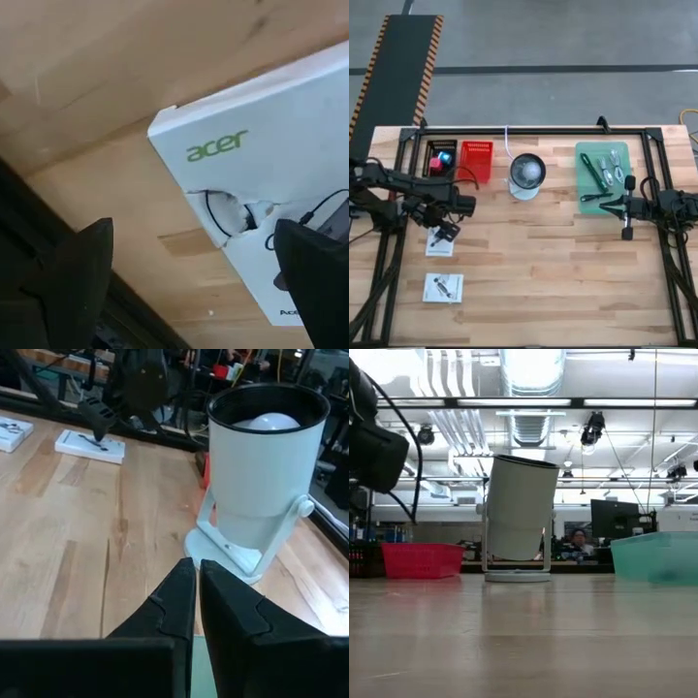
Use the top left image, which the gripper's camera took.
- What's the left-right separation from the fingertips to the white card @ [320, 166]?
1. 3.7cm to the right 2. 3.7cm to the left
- 1.
